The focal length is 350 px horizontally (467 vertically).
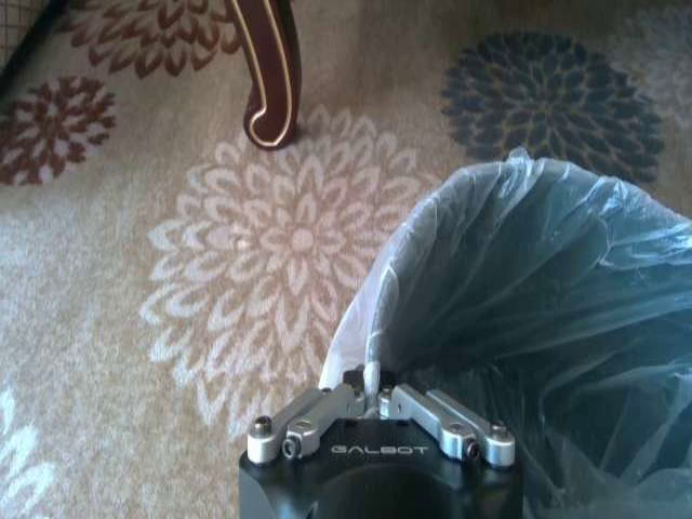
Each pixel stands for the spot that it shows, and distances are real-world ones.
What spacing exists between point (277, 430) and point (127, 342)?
0.434 meters

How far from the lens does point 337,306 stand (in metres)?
0.487

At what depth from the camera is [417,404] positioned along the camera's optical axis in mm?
147

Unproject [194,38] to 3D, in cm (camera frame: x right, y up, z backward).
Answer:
(-33.2, 35.8, -75.0)

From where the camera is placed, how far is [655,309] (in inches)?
8.32

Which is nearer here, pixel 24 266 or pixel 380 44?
pixel 24 266

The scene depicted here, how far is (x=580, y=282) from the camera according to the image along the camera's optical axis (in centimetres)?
22.9

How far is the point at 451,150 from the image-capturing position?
602 millimetres

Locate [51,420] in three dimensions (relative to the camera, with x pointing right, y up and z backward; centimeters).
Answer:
(-36.5, -14.6, -42.9)

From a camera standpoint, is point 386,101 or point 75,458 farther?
point 386,101

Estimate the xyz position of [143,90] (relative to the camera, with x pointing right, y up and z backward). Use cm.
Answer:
(-40.2, 25.1, -68.4)

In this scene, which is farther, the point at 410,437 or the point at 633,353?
the point at 633,353

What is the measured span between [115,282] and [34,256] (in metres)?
0.139

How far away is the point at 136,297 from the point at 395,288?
0.447 metres

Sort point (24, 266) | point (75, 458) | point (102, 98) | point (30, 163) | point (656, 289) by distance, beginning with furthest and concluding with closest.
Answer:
point (102, 98) → point (30, 163) → point (24, 266) → point (75, 458) → point (656, 289)

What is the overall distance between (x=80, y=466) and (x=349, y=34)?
0.709m

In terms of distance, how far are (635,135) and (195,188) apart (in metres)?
0.755

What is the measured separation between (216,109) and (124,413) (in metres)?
0.423

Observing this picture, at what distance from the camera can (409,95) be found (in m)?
0.662

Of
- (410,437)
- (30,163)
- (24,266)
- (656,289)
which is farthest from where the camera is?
(30,163)

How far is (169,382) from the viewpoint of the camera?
447mm

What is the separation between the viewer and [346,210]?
1.821 feet

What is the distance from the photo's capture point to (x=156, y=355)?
0.462m
